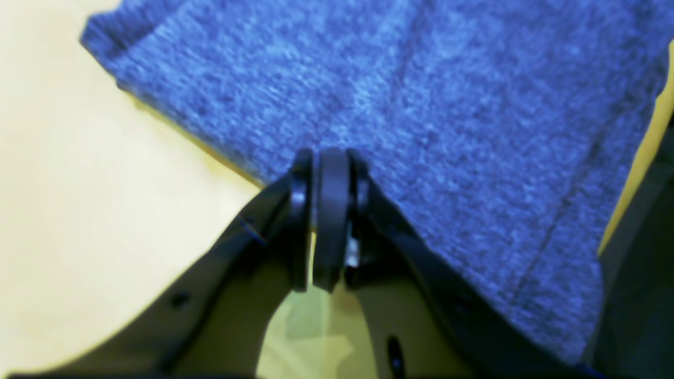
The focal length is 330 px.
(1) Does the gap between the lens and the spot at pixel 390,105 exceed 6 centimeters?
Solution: yes
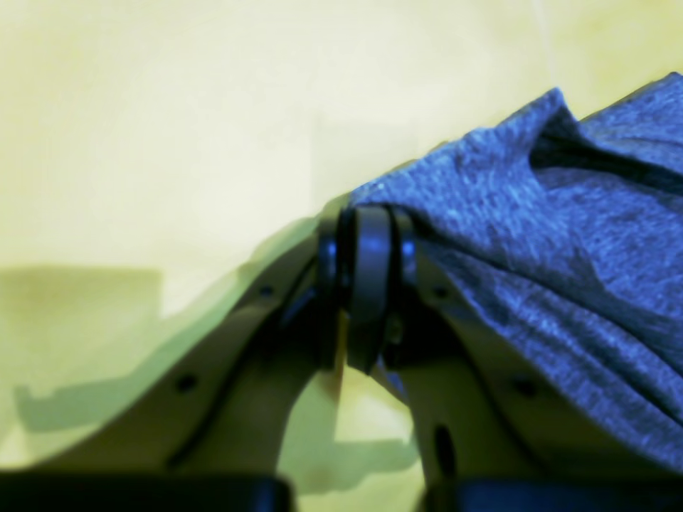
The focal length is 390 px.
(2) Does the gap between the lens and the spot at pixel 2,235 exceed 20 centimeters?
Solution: no
